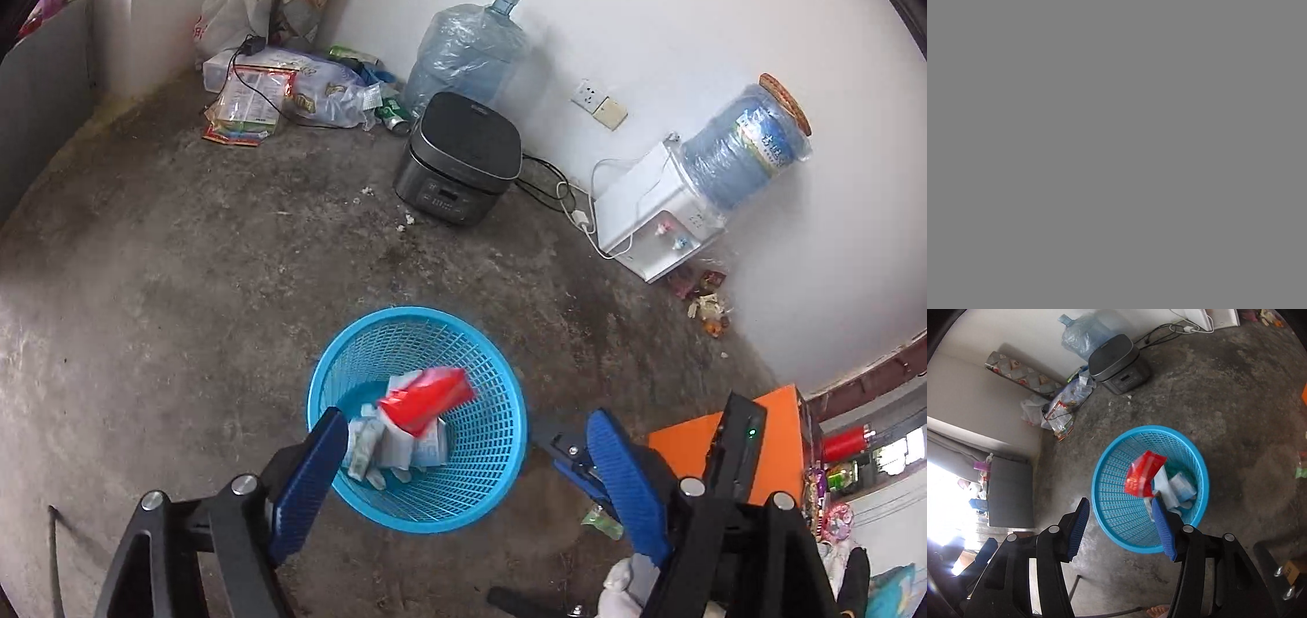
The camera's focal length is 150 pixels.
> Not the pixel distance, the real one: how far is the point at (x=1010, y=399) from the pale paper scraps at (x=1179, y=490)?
~1.385 meters
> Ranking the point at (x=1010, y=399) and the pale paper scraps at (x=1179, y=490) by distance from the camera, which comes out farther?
The point at (x=1010, y=399)
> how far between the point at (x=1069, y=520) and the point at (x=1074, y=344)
~0.893 meters
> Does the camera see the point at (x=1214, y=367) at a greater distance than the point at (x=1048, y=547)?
Yep
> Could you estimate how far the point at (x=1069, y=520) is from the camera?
~0.088 meters
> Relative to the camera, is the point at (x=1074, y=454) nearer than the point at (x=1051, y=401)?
Yep
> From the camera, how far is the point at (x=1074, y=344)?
~0.578 meters
